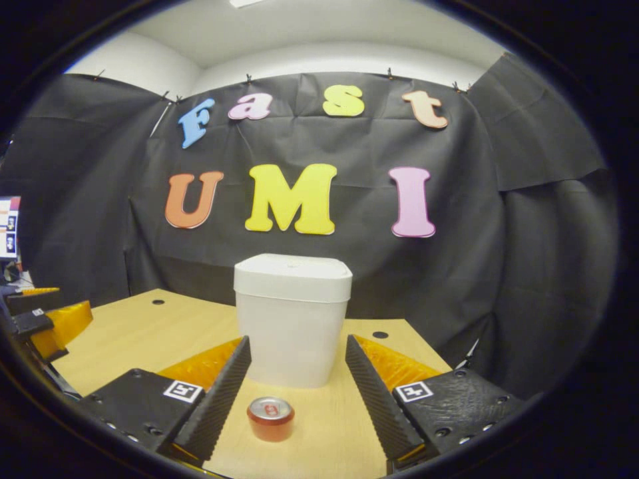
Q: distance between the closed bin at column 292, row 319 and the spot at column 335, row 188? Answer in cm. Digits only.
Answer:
58.3
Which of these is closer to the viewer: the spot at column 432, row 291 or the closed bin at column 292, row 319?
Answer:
closed bin at column 292, row 319
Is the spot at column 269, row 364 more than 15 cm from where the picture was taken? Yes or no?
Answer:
yes
